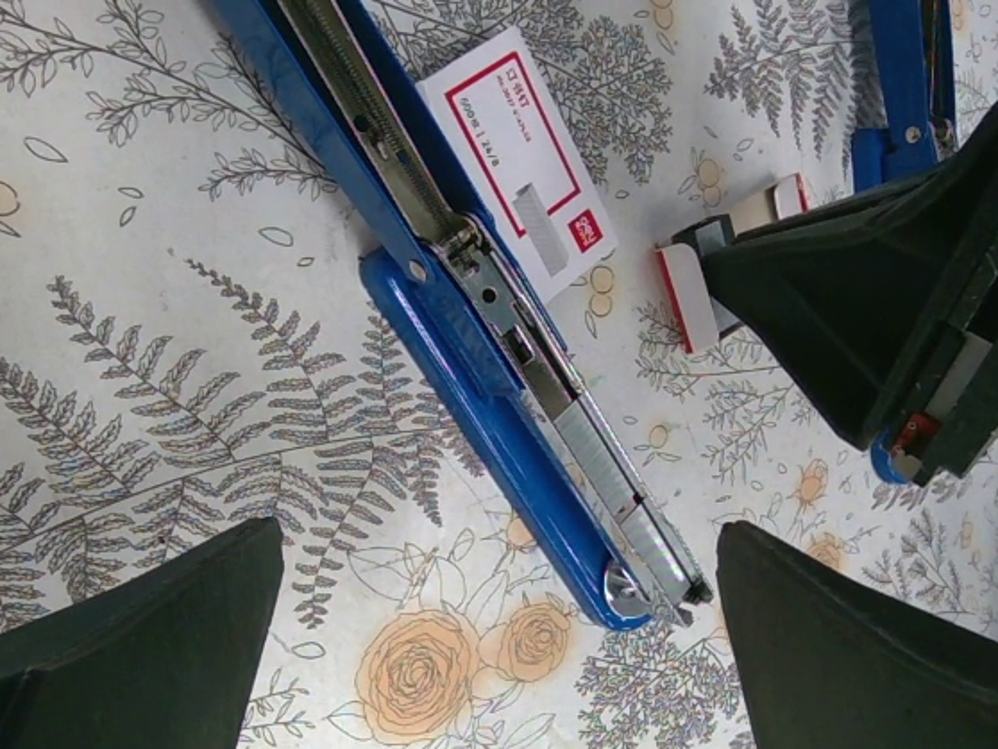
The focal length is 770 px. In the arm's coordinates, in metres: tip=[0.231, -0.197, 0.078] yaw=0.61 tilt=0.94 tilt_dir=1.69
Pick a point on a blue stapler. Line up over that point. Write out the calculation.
Blue stapler: pixel (453, 295)
Where the gripper would land: (358, 486)
Gap right in the picture ≈ 0.013 m
Gap up in the picture ≈ 0.050 m
Picture right, in the arm's axes = (cos(yaw), sin(yaw)) = (cos(0.61), sin(0.61)) = (0.820, 0.573)
Picture up, in the arm's axes = (-sin(yaw), cos(yaw)) = (-0.573, 0.820)
Move = gap right × picture right + gap up × picture up = 0.013 × (0.820, 0.573) + 0.050 × (-0.573, 0.820) = (-0.018, 0.048) m
Goal = tip + move = (0.231, -0.197) + (-0.018, 0.048) = (0.213, -0.149) m
Length of the move = √((-0.018)² + 0.048²) = 0.051 m
Lined up before the move (within 0.02 m)? 0.051 ≥ 0.02, so no
